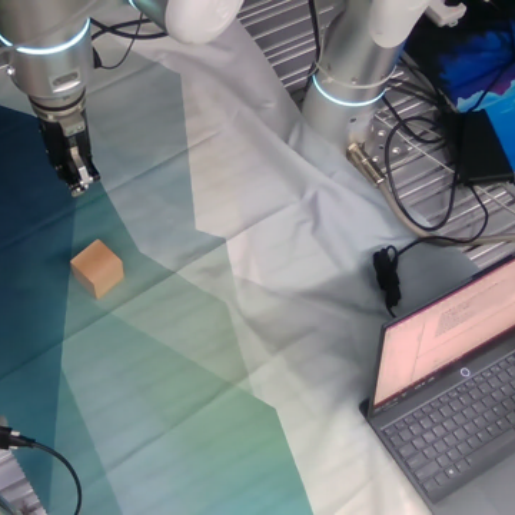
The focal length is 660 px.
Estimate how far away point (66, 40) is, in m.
0.68
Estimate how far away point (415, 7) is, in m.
0.92
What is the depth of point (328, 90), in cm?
107.6
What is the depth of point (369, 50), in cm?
97.7
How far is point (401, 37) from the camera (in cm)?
97.7
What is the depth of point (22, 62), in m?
0.70
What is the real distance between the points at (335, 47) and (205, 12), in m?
0.45
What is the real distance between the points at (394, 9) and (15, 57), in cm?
51.9
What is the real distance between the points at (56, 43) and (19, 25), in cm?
4.3
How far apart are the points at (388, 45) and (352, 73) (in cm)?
7.0
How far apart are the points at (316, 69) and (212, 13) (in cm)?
48.8
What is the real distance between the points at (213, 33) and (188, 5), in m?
0.06
